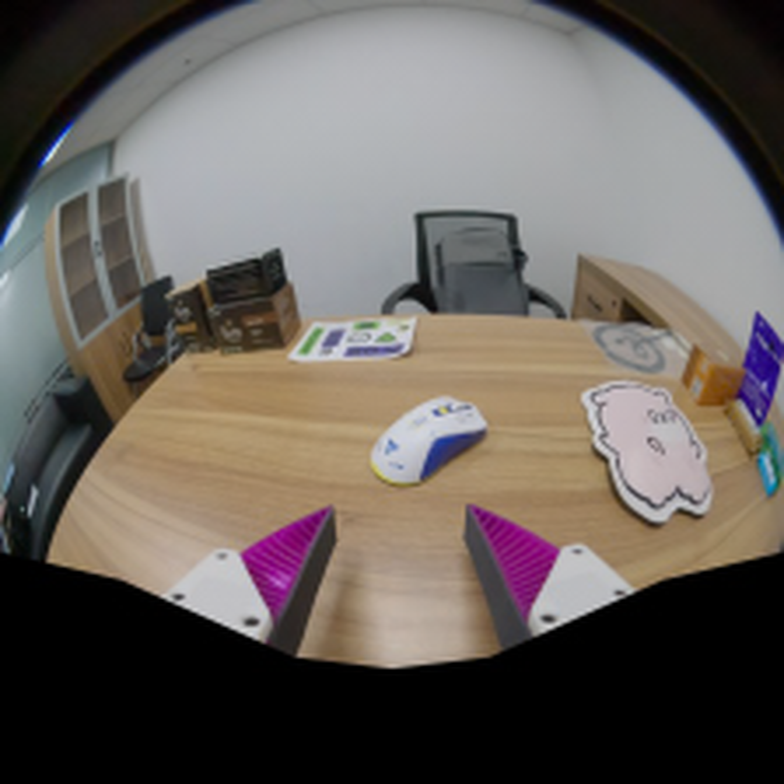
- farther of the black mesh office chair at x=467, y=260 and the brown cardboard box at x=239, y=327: black mesh office chair
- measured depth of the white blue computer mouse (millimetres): 273
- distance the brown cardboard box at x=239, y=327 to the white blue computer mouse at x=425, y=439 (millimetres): 405
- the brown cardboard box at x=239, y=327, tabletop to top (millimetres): 88
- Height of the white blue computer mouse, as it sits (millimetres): 35
